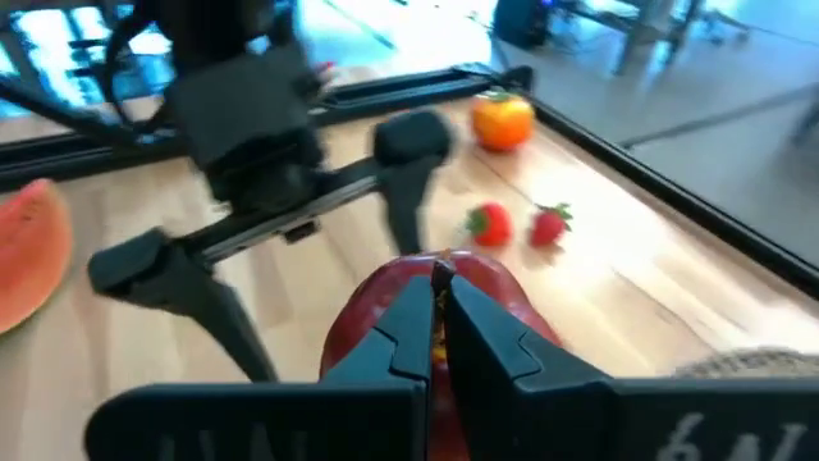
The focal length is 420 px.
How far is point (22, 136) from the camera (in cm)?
48.0
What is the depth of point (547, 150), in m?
0.54
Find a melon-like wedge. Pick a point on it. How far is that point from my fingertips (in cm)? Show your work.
Where the fingertips would meet: pixel (450, 302), depth ≈ 10.9 cm
Melon-like wedge: pixel (35, 219), depth ≈ 32.2 cm
Forward = object depth - fingertip depth = 32.2 - 10.9 = 21.3 cm
Right of the fingertips ≈ -30.0 cm
Down from the fingertips ≈ -2.7 cm
Distance = sqrt(forward^2 + right^2 + down^2) = sqrt(21.3^2 + (-30.0)^2 + (-2.7)^2) = 36.9 cm
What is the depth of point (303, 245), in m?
0.39
